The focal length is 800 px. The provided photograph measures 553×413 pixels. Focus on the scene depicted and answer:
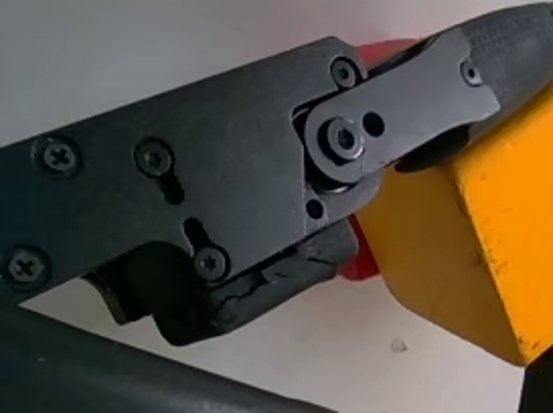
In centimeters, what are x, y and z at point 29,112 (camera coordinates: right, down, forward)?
(-5.3, -2.0, 19.3)

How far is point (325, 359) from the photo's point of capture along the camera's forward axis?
0.790 feet

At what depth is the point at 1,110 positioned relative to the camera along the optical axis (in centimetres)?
19.1

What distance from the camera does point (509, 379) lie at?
0.276 meters

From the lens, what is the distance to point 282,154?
0.093 metres

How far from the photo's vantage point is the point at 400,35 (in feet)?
0.747

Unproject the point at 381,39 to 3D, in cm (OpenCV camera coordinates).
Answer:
(3.0, -4.6, 22.6)

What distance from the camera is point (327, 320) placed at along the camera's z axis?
9.37 inches

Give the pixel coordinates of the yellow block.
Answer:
(531, 207)

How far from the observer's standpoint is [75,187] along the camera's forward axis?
0.082 metres

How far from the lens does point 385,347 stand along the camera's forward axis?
25.0 cm
